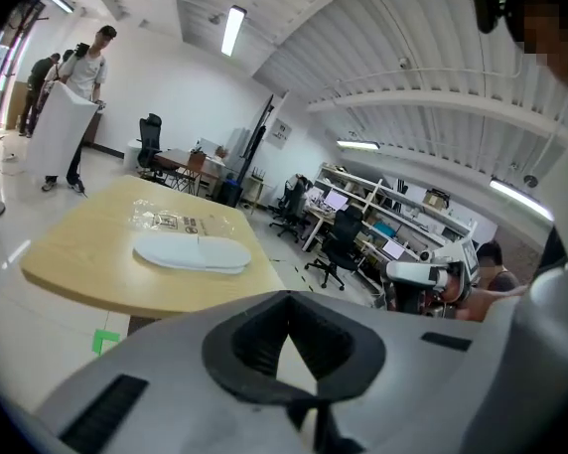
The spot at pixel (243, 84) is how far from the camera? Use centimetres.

About 244.5 cm.

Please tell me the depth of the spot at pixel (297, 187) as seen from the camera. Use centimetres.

About 272.3 cm.

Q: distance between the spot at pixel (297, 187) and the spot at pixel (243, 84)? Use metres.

About 2.637 m.

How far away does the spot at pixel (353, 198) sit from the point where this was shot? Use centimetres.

About 354.9 cm.

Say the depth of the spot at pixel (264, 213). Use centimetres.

About 379.9 cm.

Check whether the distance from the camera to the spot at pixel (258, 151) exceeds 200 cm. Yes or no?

Yes.

